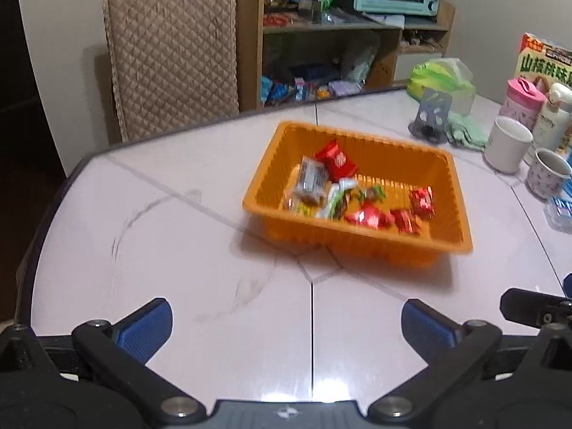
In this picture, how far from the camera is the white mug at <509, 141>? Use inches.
22.3 in.
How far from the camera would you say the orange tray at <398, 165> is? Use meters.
0.548 m.
